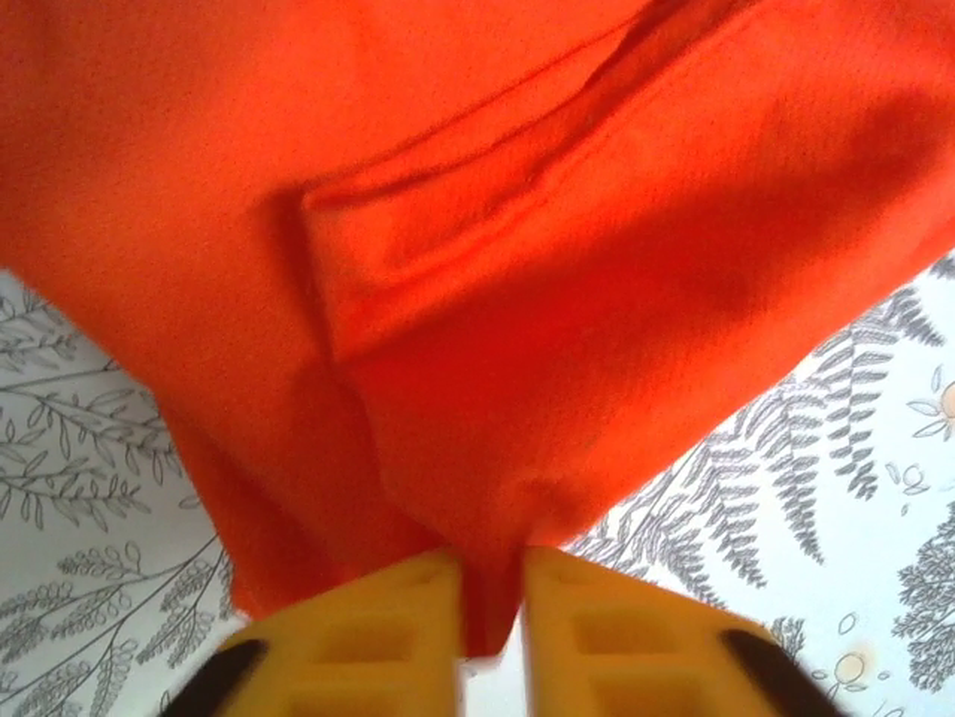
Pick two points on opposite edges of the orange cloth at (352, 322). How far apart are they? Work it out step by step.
Actual size ~ 16.5 cm
Edge pixels: (78, 322), (843, 322)
Apparent size = 843 - 78 = 765 px
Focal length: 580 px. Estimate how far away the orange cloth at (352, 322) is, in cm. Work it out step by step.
Depth = focal length * actual size / apparent size = 580 * 16.5 / 765 = 12.5 cm
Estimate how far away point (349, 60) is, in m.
0.110
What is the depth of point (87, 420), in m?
0.125
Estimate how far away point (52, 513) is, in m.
0.126
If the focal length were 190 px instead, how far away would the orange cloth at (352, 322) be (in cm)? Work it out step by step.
Depth = focal length * actual size / apparent size = 190 * 16.5 / 765 = 4.1 cm
